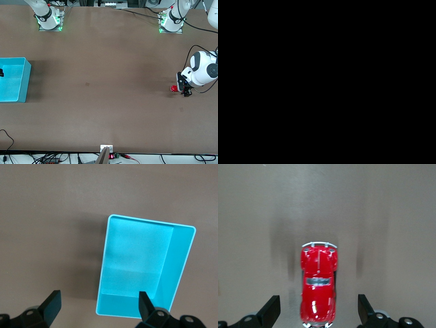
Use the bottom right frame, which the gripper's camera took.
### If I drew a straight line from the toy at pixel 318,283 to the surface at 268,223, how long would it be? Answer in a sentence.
The actual distance between the toy at pixel 318,283 and the surface at 268,223 is close to 3.9 inches.

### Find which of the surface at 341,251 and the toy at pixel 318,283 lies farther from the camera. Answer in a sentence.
Comparing the surface at 341,251 with the toy at pixel 318,283, the object at greater depth is the surface at 341,251.

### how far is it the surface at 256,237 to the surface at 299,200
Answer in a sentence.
The distance from the surface at 256,237 to the surface at 299,200 is 2.9 inches.

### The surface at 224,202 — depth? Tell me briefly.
The depth of the surface at 224,202 is 6.4 inches.

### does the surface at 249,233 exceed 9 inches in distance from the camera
No.

